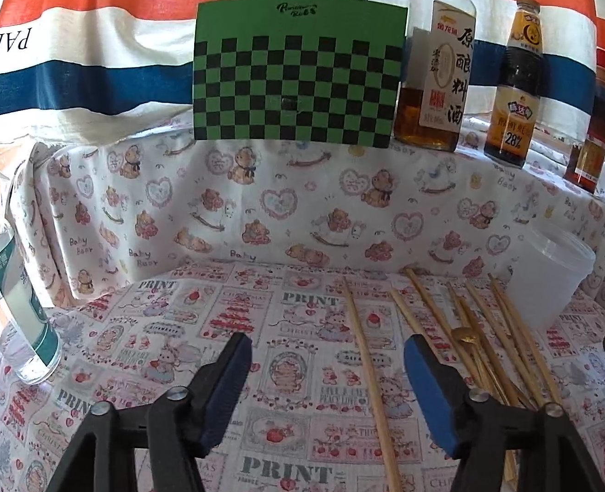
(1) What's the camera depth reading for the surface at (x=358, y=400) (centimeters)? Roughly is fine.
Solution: 18 centimeters
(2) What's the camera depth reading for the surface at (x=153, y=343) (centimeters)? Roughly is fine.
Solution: 21 centimeters
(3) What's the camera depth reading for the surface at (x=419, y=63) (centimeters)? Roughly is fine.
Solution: 22 centimeters
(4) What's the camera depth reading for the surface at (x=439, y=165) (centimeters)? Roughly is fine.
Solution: 25 centimeters
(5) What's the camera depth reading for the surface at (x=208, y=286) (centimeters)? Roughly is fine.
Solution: 28 centimeters
